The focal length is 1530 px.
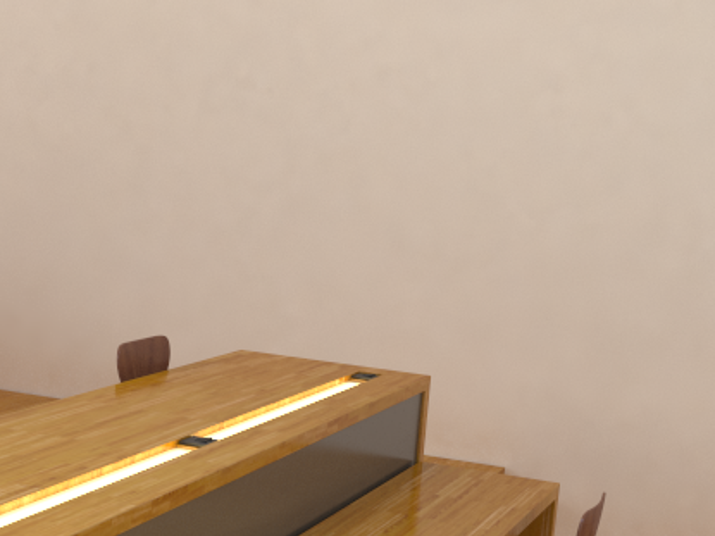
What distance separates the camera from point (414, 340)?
23.2 feet

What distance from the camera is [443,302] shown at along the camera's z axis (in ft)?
23.1

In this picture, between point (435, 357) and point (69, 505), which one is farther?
point (435, 357)

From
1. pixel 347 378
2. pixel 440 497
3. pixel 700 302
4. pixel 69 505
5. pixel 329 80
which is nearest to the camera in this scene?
pixel 69 505

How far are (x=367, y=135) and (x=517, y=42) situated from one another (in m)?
0.80

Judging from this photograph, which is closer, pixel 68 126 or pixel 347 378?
pixel 347 378

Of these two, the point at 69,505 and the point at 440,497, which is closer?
the point at 69,505

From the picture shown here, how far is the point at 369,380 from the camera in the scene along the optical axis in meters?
5.37

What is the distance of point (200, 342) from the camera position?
744cm

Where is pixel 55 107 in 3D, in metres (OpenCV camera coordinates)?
(-1.49, -0.78, 7.62)

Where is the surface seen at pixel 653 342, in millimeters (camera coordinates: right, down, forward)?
(1298, 327, 6723)

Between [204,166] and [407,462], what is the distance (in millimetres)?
2428

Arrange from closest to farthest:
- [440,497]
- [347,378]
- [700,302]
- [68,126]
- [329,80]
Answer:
1. [440,497]
2. [347,378]
3. [700,302]
4. [329,80]
5. [68,126]

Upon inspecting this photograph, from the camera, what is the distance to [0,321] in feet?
25.6

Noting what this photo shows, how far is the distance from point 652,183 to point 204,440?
3.17 metres

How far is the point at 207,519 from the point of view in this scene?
12.4 ft

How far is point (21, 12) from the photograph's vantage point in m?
7.65

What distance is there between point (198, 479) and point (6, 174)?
4.39 m

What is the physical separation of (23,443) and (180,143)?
3659 millimetres

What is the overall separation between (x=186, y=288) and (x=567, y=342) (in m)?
1.88

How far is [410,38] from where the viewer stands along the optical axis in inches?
276

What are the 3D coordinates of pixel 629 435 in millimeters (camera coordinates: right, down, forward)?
(1211, 744, 6783)

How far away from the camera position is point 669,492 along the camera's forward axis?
265 inches
